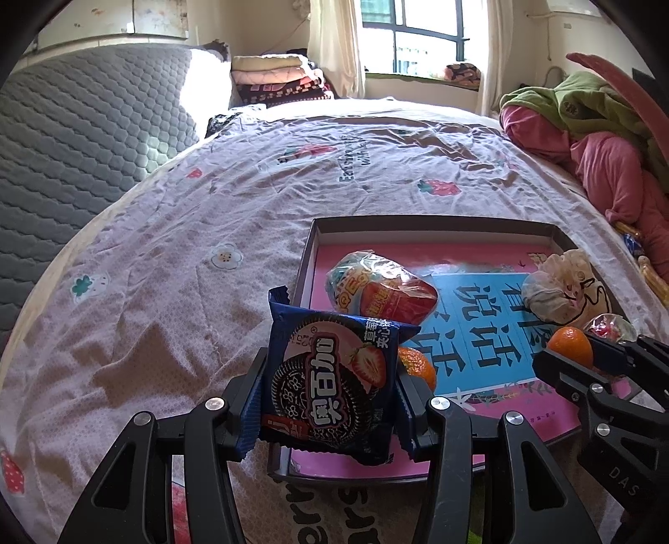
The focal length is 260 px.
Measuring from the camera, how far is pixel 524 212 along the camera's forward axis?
0.302 meters

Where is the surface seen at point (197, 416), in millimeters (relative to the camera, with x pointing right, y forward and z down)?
(-43, 67, 41)

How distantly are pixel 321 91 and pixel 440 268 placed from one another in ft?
5.769

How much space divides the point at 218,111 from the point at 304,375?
1.446 metres

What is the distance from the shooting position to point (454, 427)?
0.064 meters

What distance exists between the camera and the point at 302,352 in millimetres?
95

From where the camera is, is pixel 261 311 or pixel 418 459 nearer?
pixel 418 459

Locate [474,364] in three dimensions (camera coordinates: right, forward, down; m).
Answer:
(0.100, 0.153, 0.053)

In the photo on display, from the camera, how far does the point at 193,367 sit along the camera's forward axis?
0.172 m

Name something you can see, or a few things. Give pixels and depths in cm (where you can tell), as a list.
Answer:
- blue Oreo cookie packet (330, 376): 9.1 cm
- pale floral sheet (167, 272): 23.1 cm
- shallow box lid (418, 221): 24.8 cm
- grey quilted headboard (75, 138)

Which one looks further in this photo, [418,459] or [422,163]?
[422,163]

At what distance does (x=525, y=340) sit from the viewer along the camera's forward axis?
15.9 centimetres

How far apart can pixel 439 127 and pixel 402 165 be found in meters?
0.397

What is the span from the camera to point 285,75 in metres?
1.244

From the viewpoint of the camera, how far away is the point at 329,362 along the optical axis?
0.093m

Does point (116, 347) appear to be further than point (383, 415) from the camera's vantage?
Yes

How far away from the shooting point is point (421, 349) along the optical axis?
0.169 meters

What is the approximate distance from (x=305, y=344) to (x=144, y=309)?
197 millimetres
